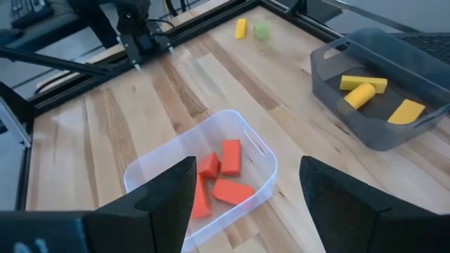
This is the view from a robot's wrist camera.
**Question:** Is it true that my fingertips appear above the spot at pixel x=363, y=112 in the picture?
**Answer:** No.

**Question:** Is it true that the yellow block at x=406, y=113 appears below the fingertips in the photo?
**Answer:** No.

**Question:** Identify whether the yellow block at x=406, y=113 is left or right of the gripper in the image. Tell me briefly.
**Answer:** Right, as far as I can tell.

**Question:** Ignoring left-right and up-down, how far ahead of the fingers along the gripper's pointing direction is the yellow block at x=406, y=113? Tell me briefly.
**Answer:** The yellow block at x=406, y=113: 25.1 centimeters.

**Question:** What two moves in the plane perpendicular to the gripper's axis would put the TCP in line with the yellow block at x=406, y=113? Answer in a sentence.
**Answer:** It's 27.5 centimeters to the right and 4.8 centimeters down in the gripper's frame.

